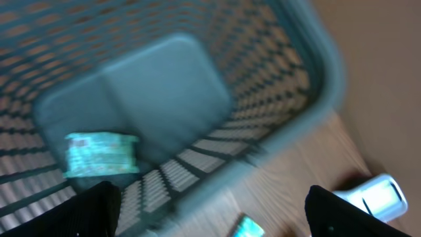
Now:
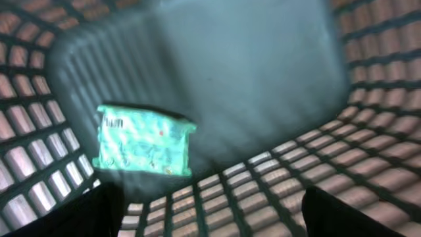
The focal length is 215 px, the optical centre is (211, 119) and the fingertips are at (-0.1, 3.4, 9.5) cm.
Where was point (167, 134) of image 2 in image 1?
[118, 146]
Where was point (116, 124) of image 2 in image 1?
[81, 143]
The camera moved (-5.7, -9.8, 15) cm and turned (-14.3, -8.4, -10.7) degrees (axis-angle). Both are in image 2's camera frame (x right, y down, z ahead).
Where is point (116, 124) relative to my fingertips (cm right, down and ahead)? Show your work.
Same point in image 1: (81, 143)
Lens distortion: small
Without the rotation = (81, 143) rotated by (14.3, 8.4, 10.7) degrees = (122, 69)
Parallax in y = 69 - 124 = -55 px
Pixels from centre = 69 - 119 = -50 px
Depth = (focal length · move down - pixels from centre · move ahead) / parallax = (215 · (-9.8) - (-50) · 15) / (-55) = (-2107 - (-750)) / (-55) = -1357 / (-55) = 24.7 cm
Right of the camera = (x - centre x) · depth / focal length = (116 - 211) · 24.7 / 215 = -10.9 cm
Down from the camera = (y - centre y) · depth / focal length = (124 - 119) · 24.7 / 215 = 0.6 cm
From the fingertips = (right, down, depth) - fingertips = (-10.9, 0.6, 24.7) - (-0.1, 3.4, 9.5) = (-10.8, -2.8, 15.2) cm
Would closing now pinch that exact spot? no
